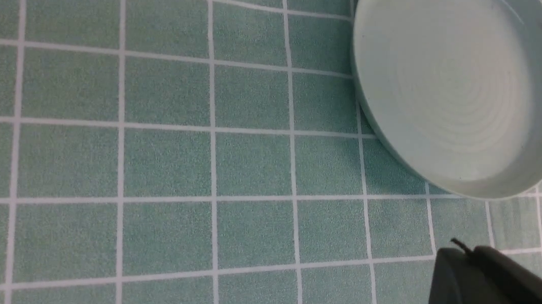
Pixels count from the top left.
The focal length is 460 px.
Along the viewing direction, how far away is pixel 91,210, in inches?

9.1 in

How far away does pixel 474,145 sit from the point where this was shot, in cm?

32.7 cm

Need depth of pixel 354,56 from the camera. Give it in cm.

28.2 cm

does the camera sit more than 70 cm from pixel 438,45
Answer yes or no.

no

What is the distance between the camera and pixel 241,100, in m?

0.272 m

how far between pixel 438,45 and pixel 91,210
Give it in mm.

256 mm

